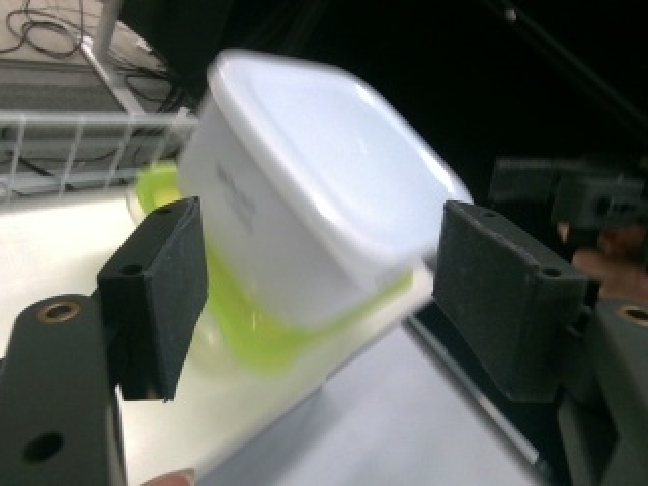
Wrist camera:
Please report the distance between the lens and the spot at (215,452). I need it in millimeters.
192
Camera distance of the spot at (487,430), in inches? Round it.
24
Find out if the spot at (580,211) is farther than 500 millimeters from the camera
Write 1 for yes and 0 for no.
0
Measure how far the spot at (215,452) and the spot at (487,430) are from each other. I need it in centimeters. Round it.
54
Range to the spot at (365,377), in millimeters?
551
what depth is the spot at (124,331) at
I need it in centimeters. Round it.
7
